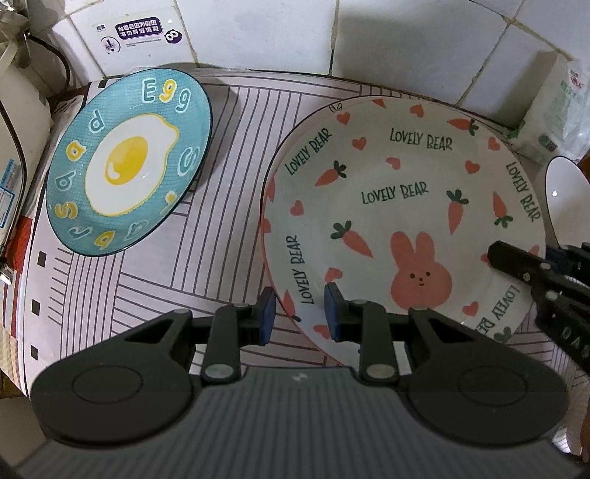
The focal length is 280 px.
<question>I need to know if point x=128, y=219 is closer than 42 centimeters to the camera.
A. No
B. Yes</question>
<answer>B.</answer>
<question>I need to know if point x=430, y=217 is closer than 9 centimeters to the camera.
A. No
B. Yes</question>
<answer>A.</answer>
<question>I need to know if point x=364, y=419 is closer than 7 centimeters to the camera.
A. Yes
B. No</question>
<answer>A.</answer>
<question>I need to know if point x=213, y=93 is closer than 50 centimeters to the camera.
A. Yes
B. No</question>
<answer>A.</answer>
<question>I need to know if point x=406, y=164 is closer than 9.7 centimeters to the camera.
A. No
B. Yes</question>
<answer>A.</answer>
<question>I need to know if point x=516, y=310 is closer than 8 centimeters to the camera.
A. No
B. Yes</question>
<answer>A.</answer>
